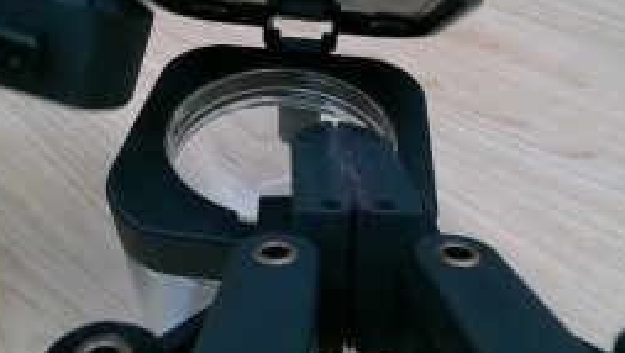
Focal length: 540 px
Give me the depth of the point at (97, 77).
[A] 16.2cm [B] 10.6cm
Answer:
B
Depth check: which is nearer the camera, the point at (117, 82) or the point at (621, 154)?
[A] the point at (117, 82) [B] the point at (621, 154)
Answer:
A
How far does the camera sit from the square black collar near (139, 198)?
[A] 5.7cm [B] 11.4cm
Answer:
B
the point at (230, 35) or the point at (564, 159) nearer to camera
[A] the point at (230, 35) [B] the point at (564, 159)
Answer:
B
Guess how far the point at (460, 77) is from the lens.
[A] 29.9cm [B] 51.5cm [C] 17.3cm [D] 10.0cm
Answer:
A
